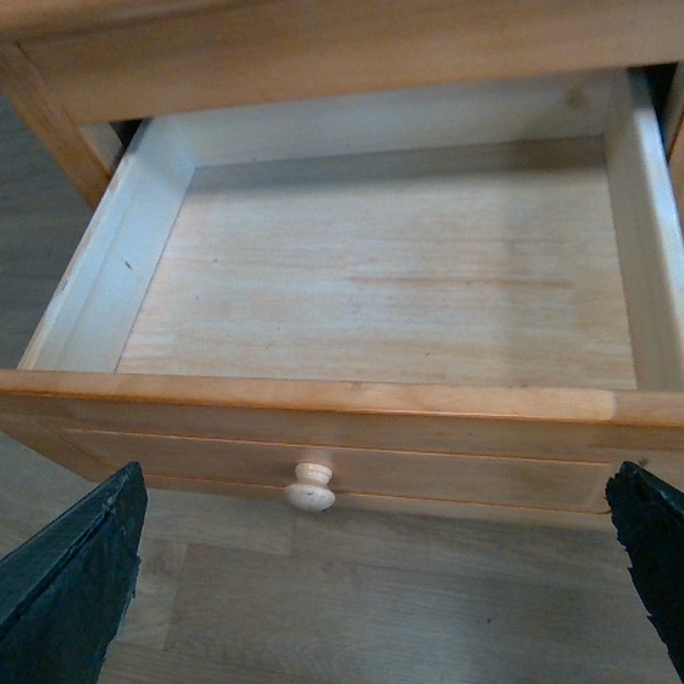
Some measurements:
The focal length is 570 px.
Prompt: How far should I advance the hand so its fingertips are level with the drawer at (421, 292)?
Response: 27.0 centimeters

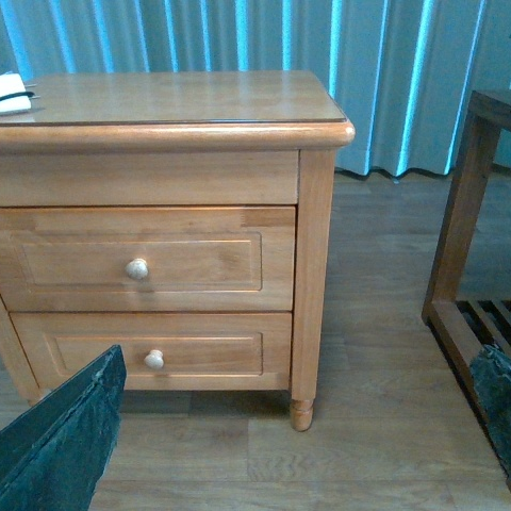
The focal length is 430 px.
Prompt: How far should I advance the hand so its fingertips are level with the drawer at (212, 258)?
Response: 35.8 centimeters

